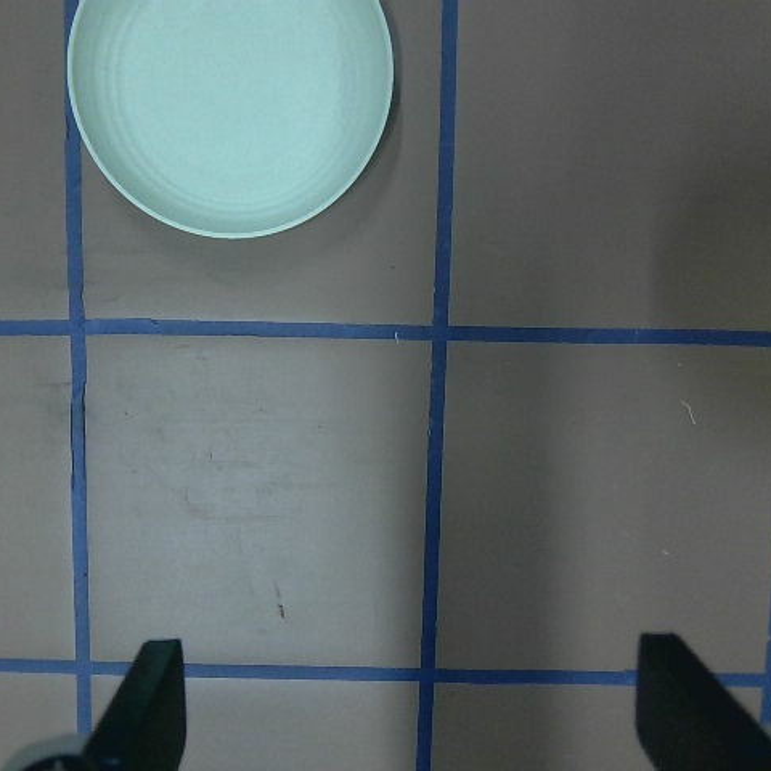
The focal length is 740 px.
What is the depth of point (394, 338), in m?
0.50
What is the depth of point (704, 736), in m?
0.12
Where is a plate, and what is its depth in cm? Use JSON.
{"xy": [232, 116], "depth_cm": 47.6}
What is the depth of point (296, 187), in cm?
47.8
